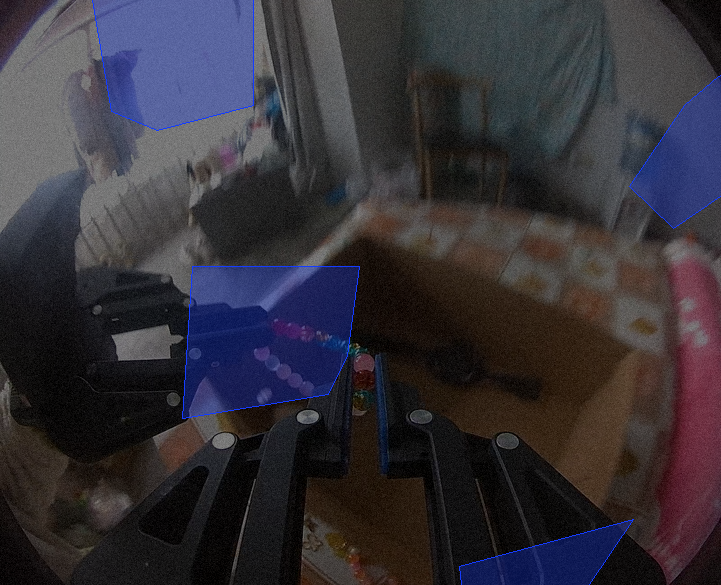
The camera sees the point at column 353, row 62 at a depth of 1.150 meters.
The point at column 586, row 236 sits 0.347 meters from the camera.
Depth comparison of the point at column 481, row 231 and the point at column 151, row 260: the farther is the point at column 151, row 260.
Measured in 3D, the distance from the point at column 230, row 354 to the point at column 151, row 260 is 2.292 meters.
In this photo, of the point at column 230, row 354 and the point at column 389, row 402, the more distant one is the point at column 230, row 354.
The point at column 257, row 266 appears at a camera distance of 1.295 meters.
